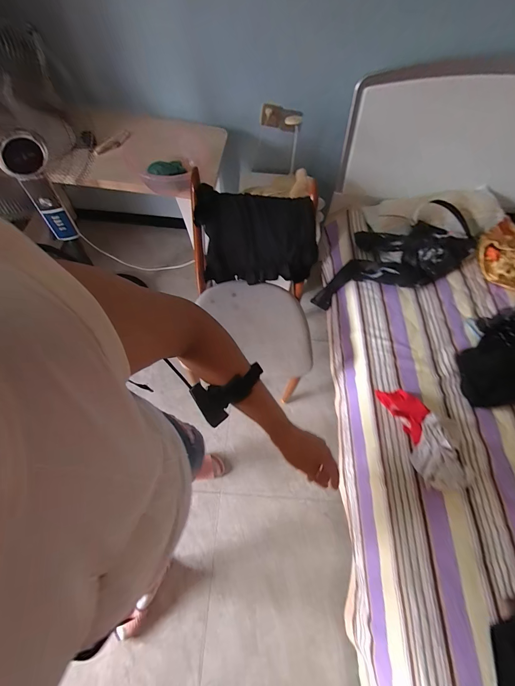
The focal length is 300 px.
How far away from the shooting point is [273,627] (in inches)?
42.12

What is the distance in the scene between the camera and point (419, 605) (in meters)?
0.80

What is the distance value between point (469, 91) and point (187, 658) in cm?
263.5

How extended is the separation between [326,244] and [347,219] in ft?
0.52

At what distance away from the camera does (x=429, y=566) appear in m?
0.81

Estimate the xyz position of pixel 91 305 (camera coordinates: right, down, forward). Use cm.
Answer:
(-11.1, -2.5, 19.8)

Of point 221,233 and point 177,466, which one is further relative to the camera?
point 221,233

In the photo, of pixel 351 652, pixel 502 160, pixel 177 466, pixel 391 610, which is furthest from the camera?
pixel 502 160

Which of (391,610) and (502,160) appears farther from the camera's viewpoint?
(502,160)

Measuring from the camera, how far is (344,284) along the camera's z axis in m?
1.38

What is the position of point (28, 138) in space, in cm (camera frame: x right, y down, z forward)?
(-59.7, -53.5, 77.5)

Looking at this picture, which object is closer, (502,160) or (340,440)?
(340,440)

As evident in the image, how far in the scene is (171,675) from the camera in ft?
3.31

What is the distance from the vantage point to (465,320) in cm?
123.0

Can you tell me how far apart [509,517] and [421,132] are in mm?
1820

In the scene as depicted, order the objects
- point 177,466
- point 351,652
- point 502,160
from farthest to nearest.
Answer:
point 502,160
point 351,652
point 177,466

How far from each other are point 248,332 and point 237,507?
0.75 meters

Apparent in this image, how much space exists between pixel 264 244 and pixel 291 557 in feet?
3.99

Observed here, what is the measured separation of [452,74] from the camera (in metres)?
1.33

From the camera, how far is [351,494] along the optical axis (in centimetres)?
111.2

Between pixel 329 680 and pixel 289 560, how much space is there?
343mm

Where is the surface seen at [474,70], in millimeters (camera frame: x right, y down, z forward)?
(970, -1223, 1332)

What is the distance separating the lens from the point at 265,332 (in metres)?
1.17
